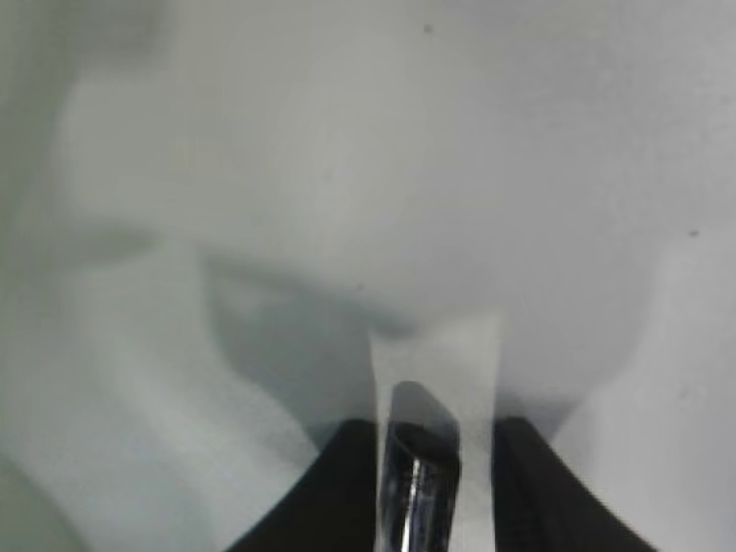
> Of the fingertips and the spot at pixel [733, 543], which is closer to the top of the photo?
The fingertips.
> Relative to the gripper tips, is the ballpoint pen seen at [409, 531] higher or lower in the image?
Lower.
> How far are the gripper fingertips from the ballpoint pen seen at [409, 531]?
About 0.014 metres.
